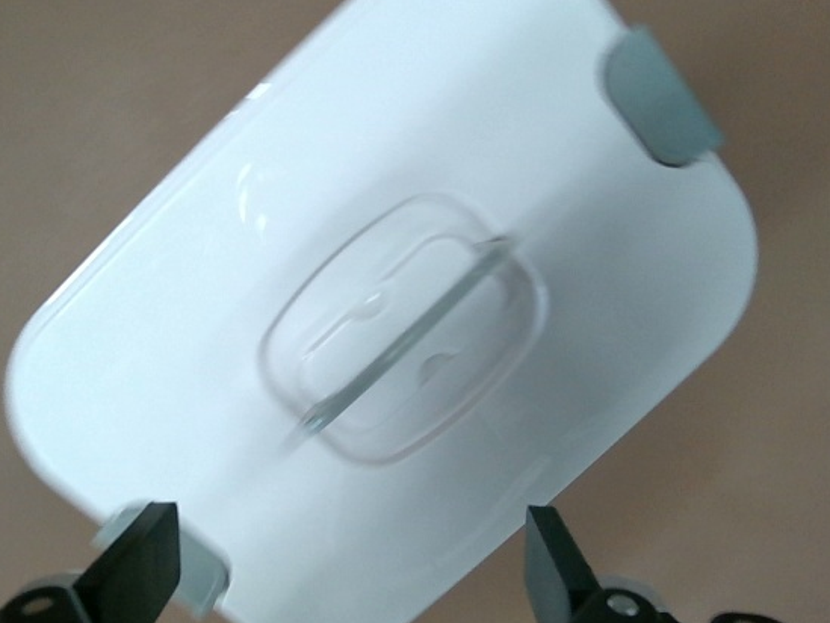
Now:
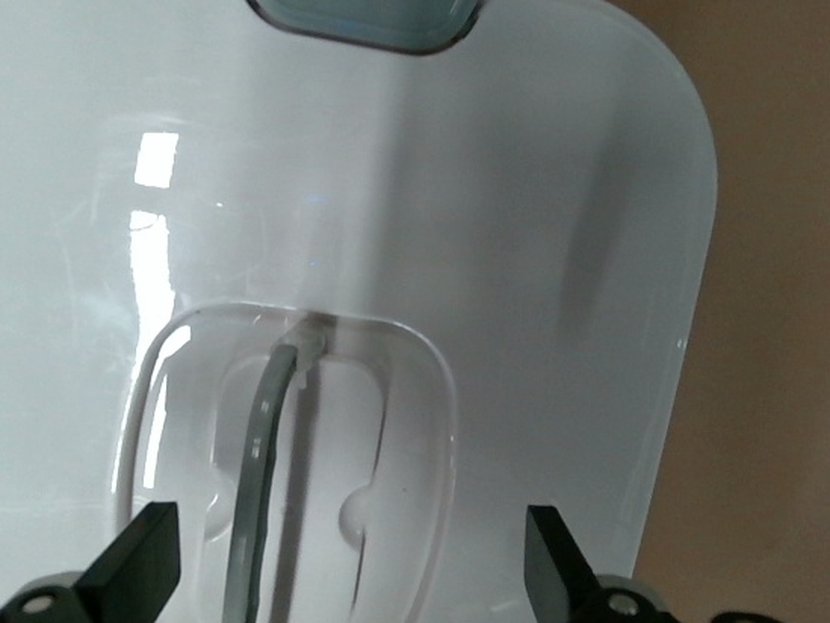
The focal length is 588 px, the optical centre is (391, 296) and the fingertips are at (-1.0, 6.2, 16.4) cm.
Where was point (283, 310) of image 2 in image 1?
[490, 228]
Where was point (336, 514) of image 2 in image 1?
[425, 358]
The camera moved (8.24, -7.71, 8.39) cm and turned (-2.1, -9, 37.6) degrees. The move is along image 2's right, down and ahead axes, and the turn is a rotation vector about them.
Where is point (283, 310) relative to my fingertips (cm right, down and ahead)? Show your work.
Match in image 1: (490, 228)
Lens distortion: small
With the camera's turn undone = (490, 228) rotated by (2.1, 9, -37.6) degrees = (510, 127)
Parallax in x = 510 - 283 = 227 px
Pixels from centre = 510 - 391 = 119 px
Depth = (focal length * move right - pixels from centre * move ahead) / parallax = (588 * 8.24 - 119 * 8.39) / 227 = (4845.12 - 998.41) / 227 = 3846.71 / 227 = 16.9 cm
Right of the camera = (x - centre x) * depth / focal length = (283 - 391) * 16.9 / 588 = -3.1 cm
Down from the camera = (y - centre y) * depth / focal length = (310 - 296) * 16.9 / 588 = 0.4 cm
Offset = (right, down, depth) - fingertips = (-3.1, 0.4, 16.9) - (-1.0, 6.2, 16.4) = (-2.1, -5.8, 0.5) cm
Between the fingers? no
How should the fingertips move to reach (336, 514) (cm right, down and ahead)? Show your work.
Match in image 1: (425, 358)
Lens distortion: small
With the camera's turn undone = (425, 358) rotated by (2.1, 9, -37.6) degrees = (537, 275)
Parallax in y = 275 - 514 = -239 px
Pixels from centre = 275 - 296 = -21 px
Depth = (focal length * move down - pixels from centre * move ahead) / parallax = (588 * (-7.71) - (-21) * 8.39) / (-239) = (-4533.48 - (-176.19)) / (-239) = -4357.29 / (-239) = 18.2 cm
Right of the camera = (x - centre x) * depth / focal length = (336 - 391) * 18.2 / 588 = -1.7 cm
Down from the camera = (y - centre y) * depth / focal length = (514 - 296) * 18.2 / 588 = 6.7 cm
Offset = (right, down, depth) - fingertips = (-1.7, 6.7, 18.2) - (-1.0, 6.2, 16.4) = (-0.7, 0.5, 1.8) cm
Between the fingers? no
